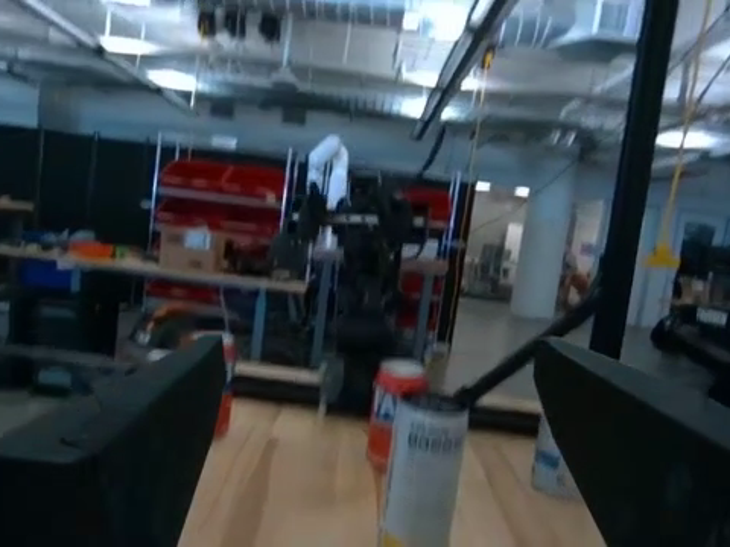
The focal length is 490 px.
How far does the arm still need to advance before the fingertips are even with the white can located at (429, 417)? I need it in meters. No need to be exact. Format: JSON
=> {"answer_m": 0.21}
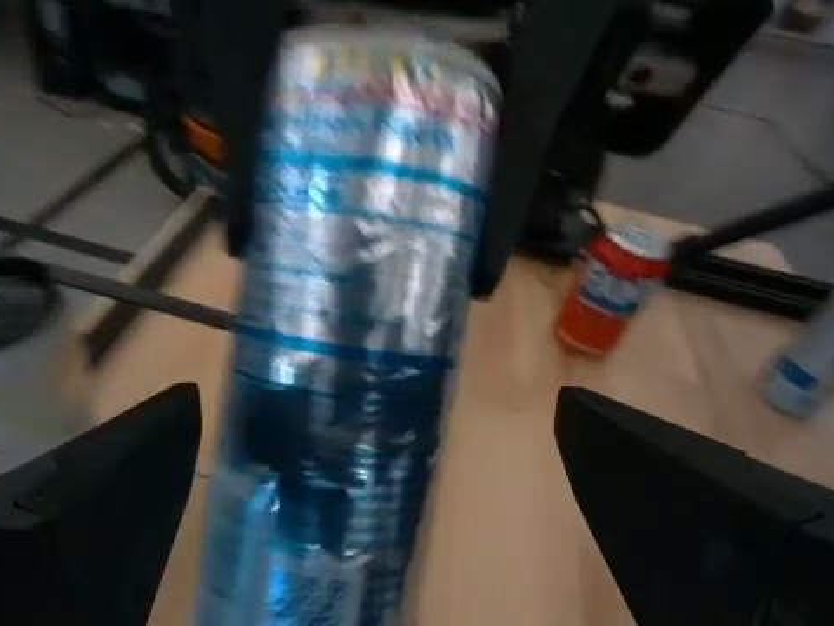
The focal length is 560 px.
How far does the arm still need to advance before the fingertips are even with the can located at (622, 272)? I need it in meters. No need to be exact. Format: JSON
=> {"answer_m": 0.37}
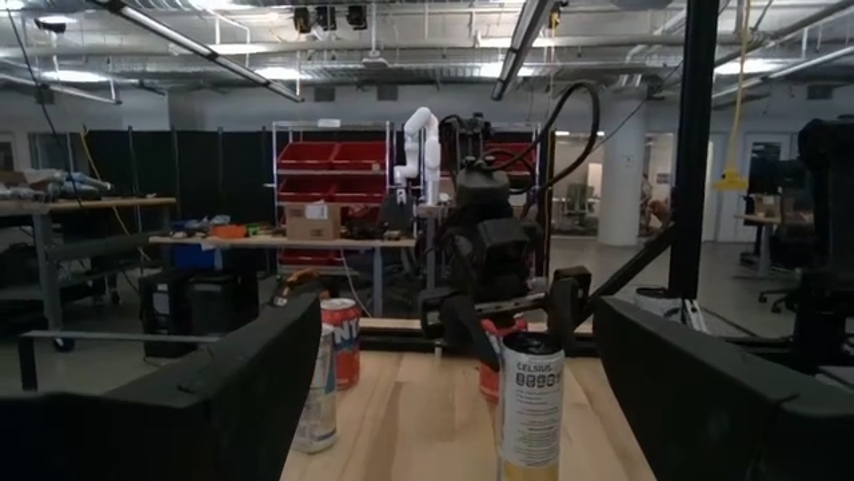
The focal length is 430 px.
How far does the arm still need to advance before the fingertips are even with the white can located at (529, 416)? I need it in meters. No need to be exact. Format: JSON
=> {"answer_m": 0.21}
